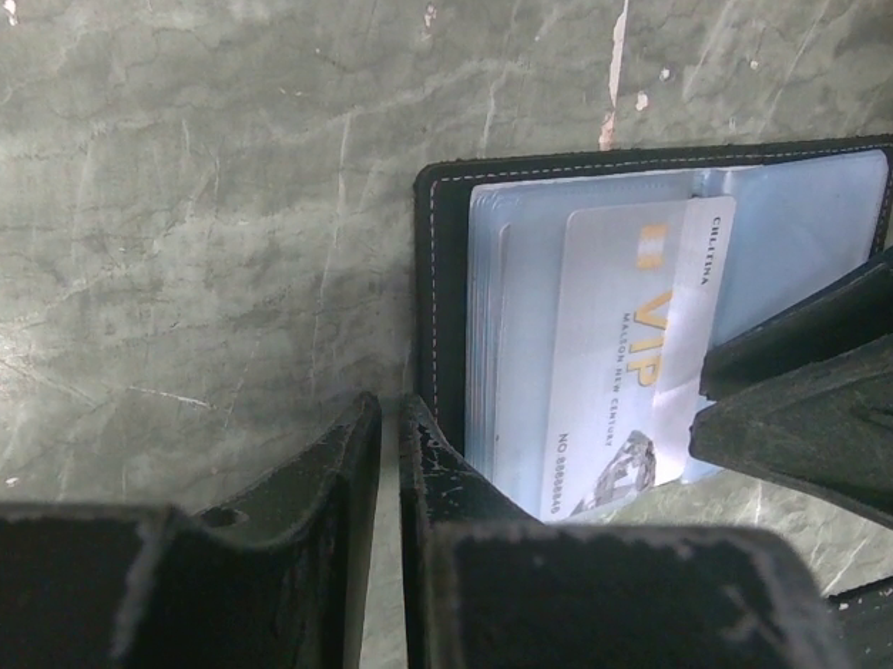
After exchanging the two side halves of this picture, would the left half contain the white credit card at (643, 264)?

yes

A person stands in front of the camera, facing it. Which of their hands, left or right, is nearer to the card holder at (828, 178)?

left

